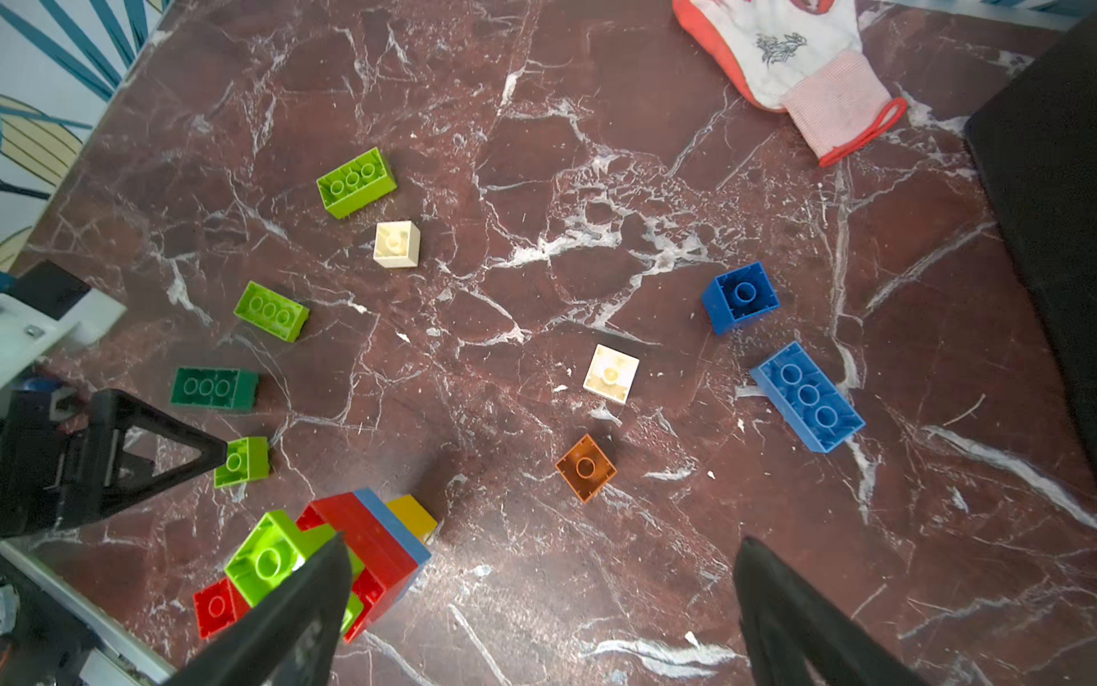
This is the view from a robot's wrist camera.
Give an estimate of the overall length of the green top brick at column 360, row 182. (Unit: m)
0.071 meters.
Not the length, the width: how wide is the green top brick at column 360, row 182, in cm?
4.2 centimeters.
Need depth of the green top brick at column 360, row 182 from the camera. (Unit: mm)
354 millimeters.
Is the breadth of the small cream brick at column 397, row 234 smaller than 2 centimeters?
No.
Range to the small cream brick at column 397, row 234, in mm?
335 millimeters.
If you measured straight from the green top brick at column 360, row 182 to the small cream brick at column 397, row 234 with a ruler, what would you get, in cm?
6.7 centimeters.
